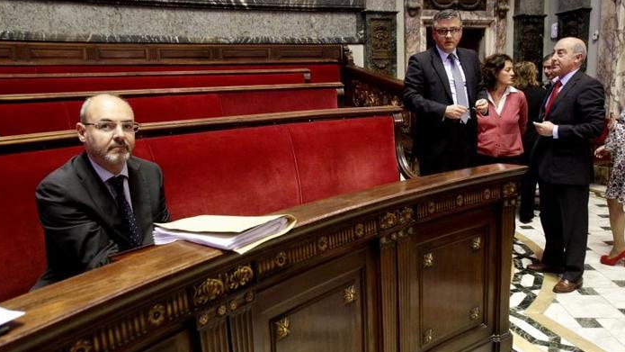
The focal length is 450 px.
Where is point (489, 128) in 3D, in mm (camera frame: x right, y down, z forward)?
(1263, -340, 3262)

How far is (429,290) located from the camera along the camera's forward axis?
1.54m

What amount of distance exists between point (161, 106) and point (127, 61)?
2.31m

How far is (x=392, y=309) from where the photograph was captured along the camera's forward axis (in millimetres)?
1413

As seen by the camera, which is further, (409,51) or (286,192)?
(409,51)

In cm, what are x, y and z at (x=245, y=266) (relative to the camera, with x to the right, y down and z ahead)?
(-15, 20, 99)

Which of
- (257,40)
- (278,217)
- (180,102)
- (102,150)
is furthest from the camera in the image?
(257,40)

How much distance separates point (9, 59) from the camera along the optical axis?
3910 millimetres

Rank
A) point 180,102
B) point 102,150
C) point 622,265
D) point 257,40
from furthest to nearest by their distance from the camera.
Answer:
point 257,40 → point 622,265 → point 180,102 → point 102,150

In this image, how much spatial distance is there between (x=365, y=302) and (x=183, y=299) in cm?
63

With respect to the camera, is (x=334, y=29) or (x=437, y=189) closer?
(x=437, y=189)

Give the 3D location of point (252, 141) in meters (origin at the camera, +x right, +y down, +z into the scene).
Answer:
(-0.24, -0.13, 1.77)

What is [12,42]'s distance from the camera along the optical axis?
3.90m

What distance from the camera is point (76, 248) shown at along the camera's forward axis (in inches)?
45.8

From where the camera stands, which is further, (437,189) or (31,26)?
(31,26)

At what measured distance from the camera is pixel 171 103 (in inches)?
98.1

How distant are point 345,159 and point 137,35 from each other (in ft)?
11.5

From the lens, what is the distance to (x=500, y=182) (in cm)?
171

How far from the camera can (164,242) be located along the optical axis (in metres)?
1.02

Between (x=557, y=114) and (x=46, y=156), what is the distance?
2.46 meters

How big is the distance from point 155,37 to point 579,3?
515 centimetres

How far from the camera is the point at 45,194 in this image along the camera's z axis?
1175 mm

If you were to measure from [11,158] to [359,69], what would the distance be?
347 centimetres
